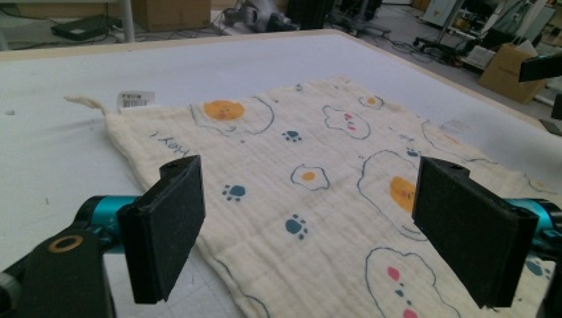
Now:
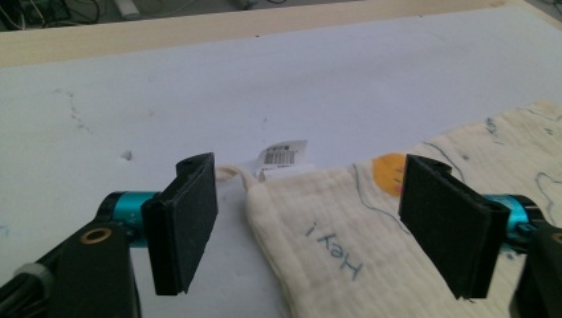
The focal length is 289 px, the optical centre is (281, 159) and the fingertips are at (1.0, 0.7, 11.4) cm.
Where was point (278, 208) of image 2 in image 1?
[128, 124]
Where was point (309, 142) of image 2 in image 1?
[156, 93]
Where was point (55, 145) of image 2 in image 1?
out of view
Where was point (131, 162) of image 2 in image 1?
[14, 116]
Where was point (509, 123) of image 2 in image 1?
[312, 85]
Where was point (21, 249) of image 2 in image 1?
out of view
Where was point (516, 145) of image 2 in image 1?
[314, 95]
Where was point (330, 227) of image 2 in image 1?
[169, 134]
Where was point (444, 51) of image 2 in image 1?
[275, 54]
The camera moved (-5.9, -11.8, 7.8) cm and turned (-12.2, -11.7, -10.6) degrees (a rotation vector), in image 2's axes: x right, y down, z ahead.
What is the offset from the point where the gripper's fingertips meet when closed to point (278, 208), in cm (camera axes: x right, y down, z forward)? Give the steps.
Match in image 1: (128, 124)
Lens distortion: small
With the camera's turn undone = (128, 124) rotated by (12.2, 11.7, 10.6) degrees = (205, 42)
Disparity in y = 42 - 208 = -166 px
Pixels from centre = 42 - 159 = -117 px
Depth = (focal length × move down - pixels from centre × move ahead) / disparity = (289 × (-11.8) - (-117) × 7.8) / (-166) = (-3410.2 - (-912.6)) / (-166) = -2497.6 / (-166) = 15.0 cm
Right of the camera = (x - centre x) × depth / focal length = (278 - 281) × 15.0 / 289 = -0.2 cm
Down from the camera = (y - centre y) × depth / focal length = (208 - 159) × 15.0 / 289 = 2.5 cm
Offset = (right, down, depth) - fingertips = (-0.2, 2.5, 15.0) - (1.0, 0.7, 11.4) = (-1.2, 1.8, 3.6) cm
Between the fingers? no
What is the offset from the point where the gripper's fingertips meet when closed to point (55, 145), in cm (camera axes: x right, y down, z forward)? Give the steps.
Match in image 1: out of view, so can't triangulate
Estimated depth ≈ 15.6 cm
Right of the camera ≈ -12.4 cm
Down from the camera ≈ -0.8 cm
Offset = (right, down, depth) - fingertips = (-12.4, -0.8, 15.6) - (1.0, 0.7, 11.4) = (-13.4, -1.5, 4.2) cm
Between the fingers? no
